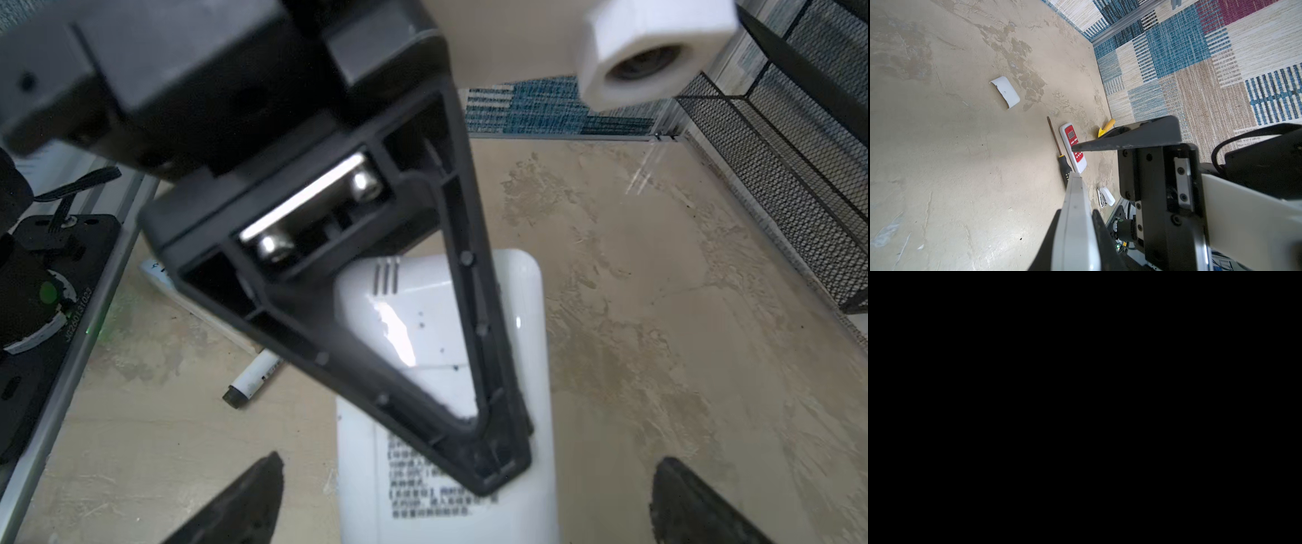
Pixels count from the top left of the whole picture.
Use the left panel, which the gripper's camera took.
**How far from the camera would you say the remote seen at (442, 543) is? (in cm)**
8.8 cm

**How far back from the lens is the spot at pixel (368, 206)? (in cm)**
8.0 cm

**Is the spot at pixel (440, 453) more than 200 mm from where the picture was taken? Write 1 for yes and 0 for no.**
0

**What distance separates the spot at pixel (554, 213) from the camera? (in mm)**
442 mm

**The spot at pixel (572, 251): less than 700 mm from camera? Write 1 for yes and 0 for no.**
1

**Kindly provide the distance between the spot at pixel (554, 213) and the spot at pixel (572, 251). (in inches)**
2.2 in

